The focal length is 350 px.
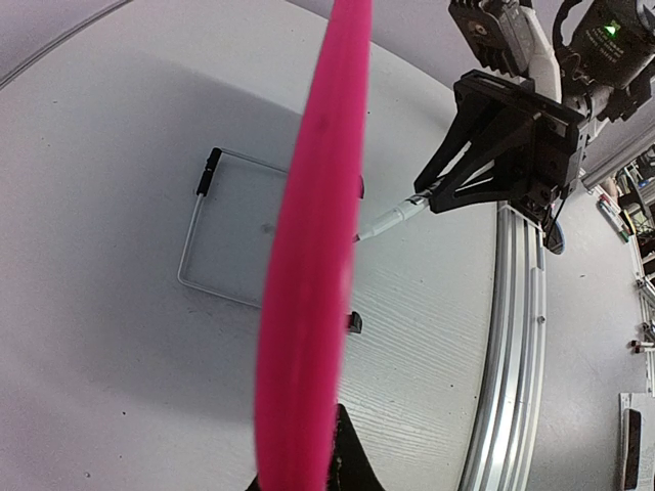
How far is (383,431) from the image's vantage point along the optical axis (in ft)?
0.941

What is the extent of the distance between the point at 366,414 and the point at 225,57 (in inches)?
18.77

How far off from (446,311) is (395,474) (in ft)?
0.612

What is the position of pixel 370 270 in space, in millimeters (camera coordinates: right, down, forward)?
(55, 33, 361)

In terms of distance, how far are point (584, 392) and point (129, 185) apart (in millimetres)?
663

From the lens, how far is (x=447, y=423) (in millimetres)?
310

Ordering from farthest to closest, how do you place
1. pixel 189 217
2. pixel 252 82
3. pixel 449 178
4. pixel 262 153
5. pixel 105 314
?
pixel 252 82 → pixel 262 153 → pixel 189 217 → pixel 105 314 → pixel 449 178

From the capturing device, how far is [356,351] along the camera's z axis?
315mm

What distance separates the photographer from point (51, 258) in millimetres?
251

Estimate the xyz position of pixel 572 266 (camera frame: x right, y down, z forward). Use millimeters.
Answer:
(446, 48, 500)

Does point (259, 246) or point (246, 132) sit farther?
point (246, 132)

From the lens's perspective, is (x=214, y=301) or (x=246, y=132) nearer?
(x=214, y=301)

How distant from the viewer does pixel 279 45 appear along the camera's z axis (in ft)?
1.608

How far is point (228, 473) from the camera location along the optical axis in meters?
0.230

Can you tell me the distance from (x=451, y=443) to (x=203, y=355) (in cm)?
26.2

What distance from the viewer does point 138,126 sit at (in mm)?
341

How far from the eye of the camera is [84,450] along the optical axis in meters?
0.196

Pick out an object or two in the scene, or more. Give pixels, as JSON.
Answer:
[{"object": "wire stand", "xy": [219, 230]}]
